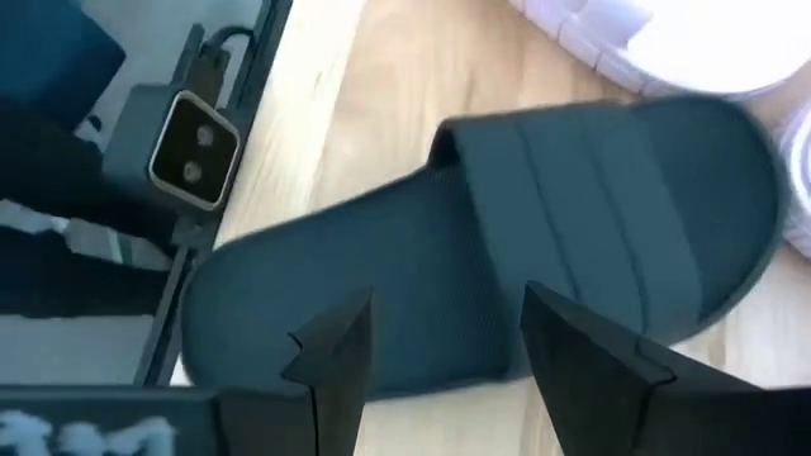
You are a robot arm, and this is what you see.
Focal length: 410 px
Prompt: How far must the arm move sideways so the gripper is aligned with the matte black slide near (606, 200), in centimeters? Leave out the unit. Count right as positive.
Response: 5.8

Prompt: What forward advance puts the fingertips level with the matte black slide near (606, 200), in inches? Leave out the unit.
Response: 1.6

